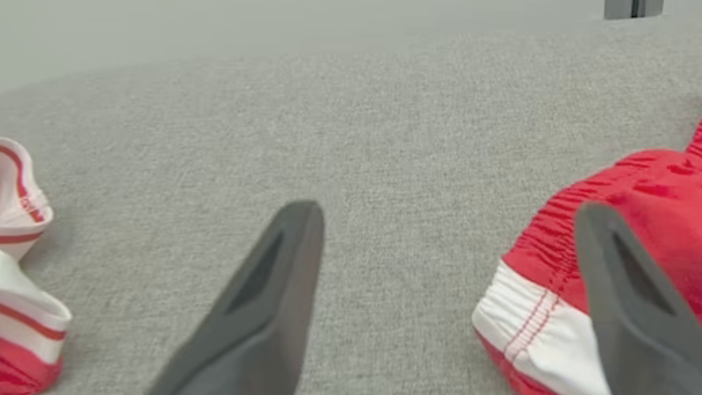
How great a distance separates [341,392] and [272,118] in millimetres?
180

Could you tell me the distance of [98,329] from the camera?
0.24 meters

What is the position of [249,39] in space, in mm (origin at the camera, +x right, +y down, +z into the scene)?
(-104, -167, 726)

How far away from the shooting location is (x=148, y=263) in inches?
10.55

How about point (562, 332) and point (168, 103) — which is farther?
point (168, 103)

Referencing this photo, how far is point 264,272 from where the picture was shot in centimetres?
9.3

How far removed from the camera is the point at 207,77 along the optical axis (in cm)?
42.2

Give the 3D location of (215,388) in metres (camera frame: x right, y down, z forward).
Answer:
(-0.014, 0.021, 0.077)

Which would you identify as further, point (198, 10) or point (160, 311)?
point (198, 10)

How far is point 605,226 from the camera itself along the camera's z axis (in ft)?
0.30

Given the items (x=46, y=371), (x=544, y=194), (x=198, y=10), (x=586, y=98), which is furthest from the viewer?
(x=198, y=10)

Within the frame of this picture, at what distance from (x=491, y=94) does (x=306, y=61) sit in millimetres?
138

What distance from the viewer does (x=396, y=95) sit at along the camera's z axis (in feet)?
1.14

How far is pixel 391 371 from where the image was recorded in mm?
203

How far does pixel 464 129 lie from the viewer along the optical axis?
0.990ft

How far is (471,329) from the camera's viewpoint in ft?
0.68

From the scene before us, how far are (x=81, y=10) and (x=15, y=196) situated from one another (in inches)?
20.19

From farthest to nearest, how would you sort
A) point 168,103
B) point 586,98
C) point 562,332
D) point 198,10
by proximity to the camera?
1. point 198,10
2. point 168,103
3. point 586,98
4. point 562,332

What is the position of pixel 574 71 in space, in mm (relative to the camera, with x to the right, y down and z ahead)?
(117, -67, 335)

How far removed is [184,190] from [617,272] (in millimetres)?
245

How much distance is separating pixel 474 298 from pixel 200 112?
209mm

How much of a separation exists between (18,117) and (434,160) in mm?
269

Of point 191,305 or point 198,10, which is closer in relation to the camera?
point 191,305
